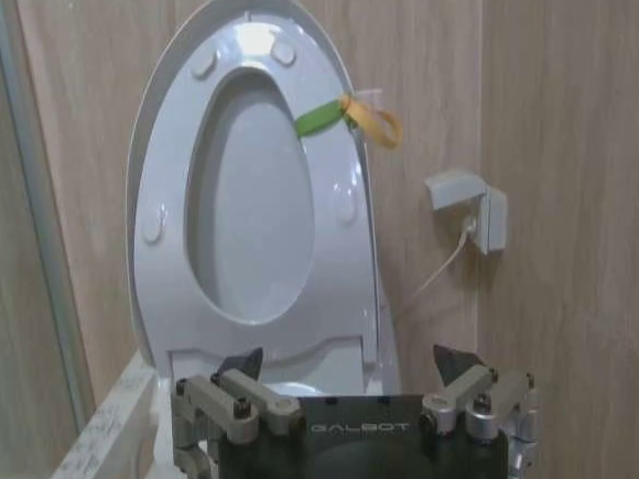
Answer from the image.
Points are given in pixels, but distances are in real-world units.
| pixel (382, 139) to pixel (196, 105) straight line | 29.3 cm |
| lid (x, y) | (257, 189) |
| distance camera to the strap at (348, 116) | 52.2 cm |
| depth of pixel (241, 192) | 61.3 cm |
